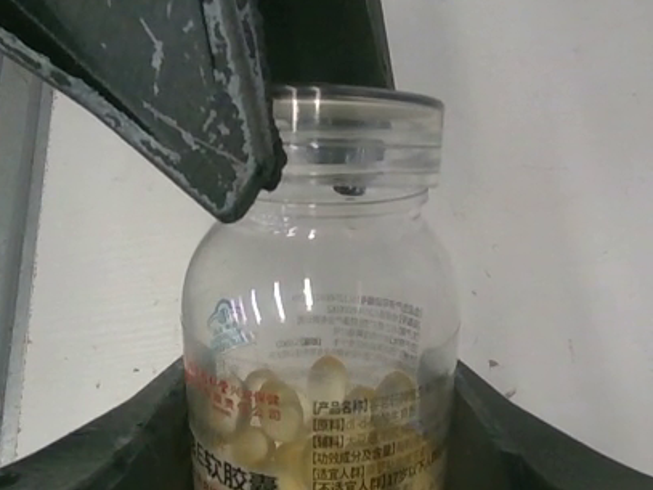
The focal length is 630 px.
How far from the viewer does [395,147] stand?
0.094 metres

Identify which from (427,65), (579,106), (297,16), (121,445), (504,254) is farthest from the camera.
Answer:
(427,65)

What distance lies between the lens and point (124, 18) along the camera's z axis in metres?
0.090

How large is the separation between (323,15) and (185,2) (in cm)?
4.2

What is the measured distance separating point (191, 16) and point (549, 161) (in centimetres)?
27.3

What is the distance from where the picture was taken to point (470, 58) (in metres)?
0.357

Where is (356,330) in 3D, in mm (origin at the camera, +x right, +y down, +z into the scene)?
(5, 13, 96)

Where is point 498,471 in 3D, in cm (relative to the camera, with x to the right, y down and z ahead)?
(2.5, 3.3, 8.7)

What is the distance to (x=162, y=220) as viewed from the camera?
13.24 inches

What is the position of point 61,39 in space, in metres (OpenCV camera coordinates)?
(-0.040, -0.031, 0.095)

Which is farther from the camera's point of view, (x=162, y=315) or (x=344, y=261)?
(x=162, y=315)

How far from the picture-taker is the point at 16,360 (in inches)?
12.41

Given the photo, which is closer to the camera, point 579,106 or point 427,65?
point 579,106

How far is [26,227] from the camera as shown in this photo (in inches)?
13.73

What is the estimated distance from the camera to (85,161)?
35.9cm

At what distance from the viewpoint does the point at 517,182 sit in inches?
12.67

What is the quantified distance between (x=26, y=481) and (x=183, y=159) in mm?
47

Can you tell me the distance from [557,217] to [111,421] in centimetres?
26.3

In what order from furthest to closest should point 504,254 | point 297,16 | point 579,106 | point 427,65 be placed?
point 427,65, point 579,106, point 504,254, point 297,16

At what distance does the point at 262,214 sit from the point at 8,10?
0.158ft

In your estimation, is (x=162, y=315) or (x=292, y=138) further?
(x=162, y=315)

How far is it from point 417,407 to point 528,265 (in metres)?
0.218

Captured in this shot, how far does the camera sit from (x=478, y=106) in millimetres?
343
